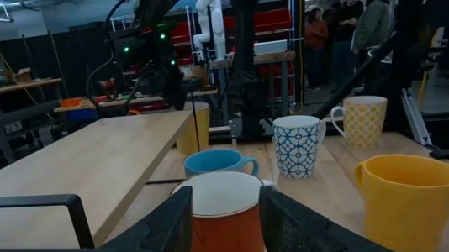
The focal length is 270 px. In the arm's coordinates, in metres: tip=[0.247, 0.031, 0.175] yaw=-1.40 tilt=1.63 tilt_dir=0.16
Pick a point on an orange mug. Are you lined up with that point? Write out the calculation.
Orange mug: at (226, 250)
Where the gripper would land if lowered vertically: below the picture
Offset right in the picture: about -0.003 m
Offset up in the picture: about 0.101 m
Picture right, in the arm's axes = (cos(yaw), sin(yaw)) = (cos(-1.40), sin(-1.40)) = (0.170, -0.985)
Picture up, in the arm's axes = (-sin(yaw), cos(yaw)) = (0.985, 0.170)
Move = offset right * picture right + offset up * picture up = -0.003 * (0.170, -0.985) + 0.101 * (0.985, 0.170) = (0.099, 0.020) m
Target = tip + move = (0.247, 0.031) + (0.099, 0.020) = (0.346, 0.051) m
Distance to move = sqrt(0.099^2 + 0.020^2) = 0.101 m
Lined up (within 0.02 m)? 0.101 >= 0.02, so no
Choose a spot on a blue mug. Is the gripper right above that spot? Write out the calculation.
Blue mug: at (213, 160)
Where the gripper would land if lowered vertically: below the picture
Offset right in the picture: about -0.007 m
Offset up in the picture: about 0.319 m
Picture right, in the arm's axes = (cos(yaw), sin(yaw)) = (cos(-1.40), sin(-1.40)) = (0.170, -0.985)
Picture up, in the arm's axes = (-sin(yaw), cos(yaw)) = (0.985, 0.170)
Move = offset right * picture right + offset up * picture up = -0.007 * (0.170, -0.985) + 0.319 * (0.985, 0.170) = (0.313, 0.061) m
Target = tip + move = (0.247, 0.031) + (0.313, 0.061) = (0.560, 0.092) m
Distance to move = sqrt(0.313^2 + 0.061^2) = 0.319 m
Lined up (within 0.02 m)? 0.319 >= 0.02, so no
